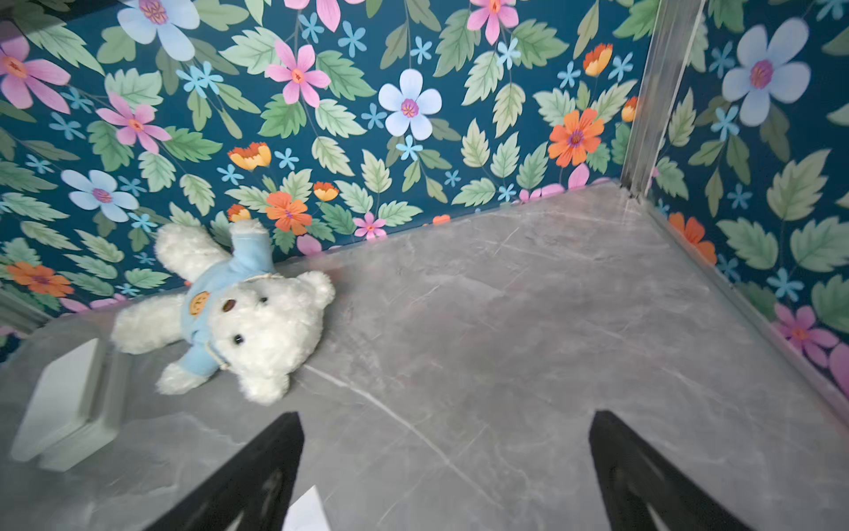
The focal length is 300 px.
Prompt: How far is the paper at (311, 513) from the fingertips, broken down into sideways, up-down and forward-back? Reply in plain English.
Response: 12.1 cm to the left, 23.8 cm down and 8.7 cm forward in the gripper frame.

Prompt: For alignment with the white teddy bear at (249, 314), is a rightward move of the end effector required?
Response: no

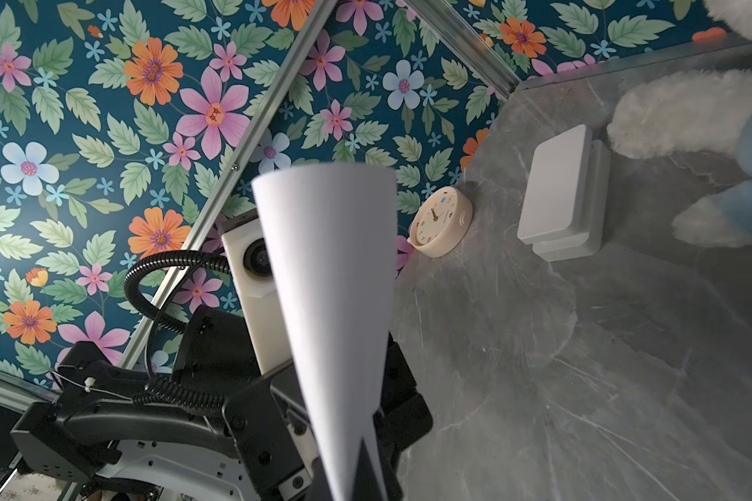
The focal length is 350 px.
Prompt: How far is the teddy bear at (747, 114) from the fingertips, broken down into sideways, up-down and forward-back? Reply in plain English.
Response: 32.5 cm to the right, 5.8 cm up and 23.4 cm forward in the gripper frame.

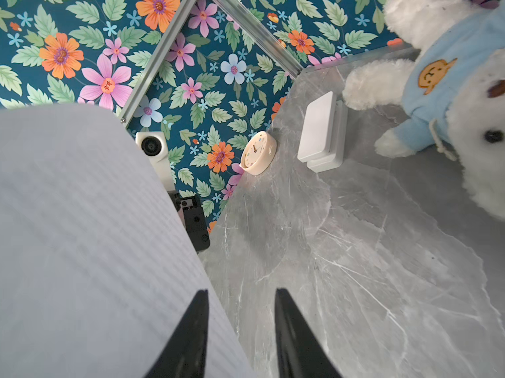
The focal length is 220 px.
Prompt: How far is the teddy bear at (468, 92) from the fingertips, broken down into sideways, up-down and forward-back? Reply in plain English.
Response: 21.2 cm to the right, 6.0 cm up and 15.2 cm forward in the gripper frame.

